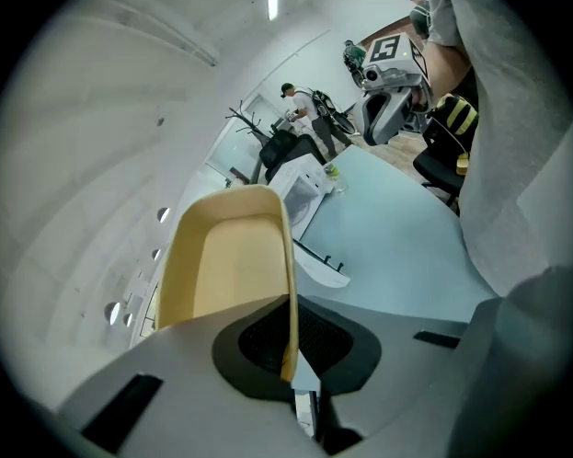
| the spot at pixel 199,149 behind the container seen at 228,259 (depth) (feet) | 10.4 |
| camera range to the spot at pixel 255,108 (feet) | 9.8 |
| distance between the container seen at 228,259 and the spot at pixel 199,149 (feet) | 15.2 |
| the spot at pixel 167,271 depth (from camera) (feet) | 0.4 |
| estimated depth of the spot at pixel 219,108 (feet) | 8.8 |
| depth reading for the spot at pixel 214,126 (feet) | 9.8 |
